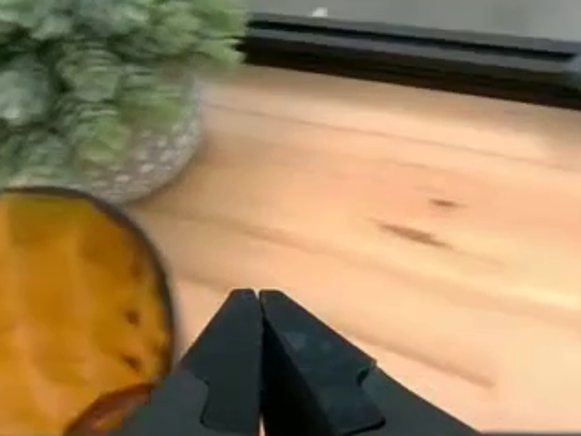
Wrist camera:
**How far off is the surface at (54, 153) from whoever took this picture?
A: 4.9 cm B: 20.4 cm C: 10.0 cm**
B

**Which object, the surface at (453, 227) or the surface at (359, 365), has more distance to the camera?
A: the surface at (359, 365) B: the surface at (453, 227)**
B

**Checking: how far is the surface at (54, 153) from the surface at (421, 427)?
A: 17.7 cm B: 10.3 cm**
A

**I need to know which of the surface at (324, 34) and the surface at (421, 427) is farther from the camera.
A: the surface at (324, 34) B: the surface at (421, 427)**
A

